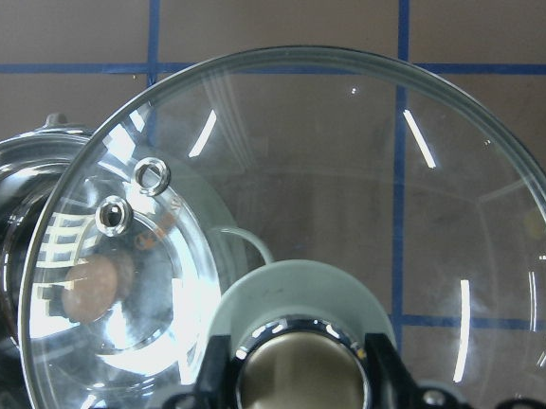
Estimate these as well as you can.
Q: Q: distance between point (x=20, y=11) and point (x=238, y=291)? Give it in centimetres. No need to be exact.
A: 43 cm
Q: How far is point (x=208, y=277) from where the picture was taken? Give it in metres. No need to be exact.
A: 0.26 m
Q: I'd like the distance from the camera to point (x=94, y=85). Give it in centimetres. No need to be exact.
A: 43 cm
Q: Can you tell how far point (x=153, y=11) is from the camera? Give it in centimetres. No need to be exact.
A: 42 cm
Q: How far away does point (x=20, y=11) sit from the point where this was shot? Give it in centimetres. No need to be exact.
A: 43 cm
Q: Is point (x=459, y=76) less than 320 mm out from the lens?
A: no
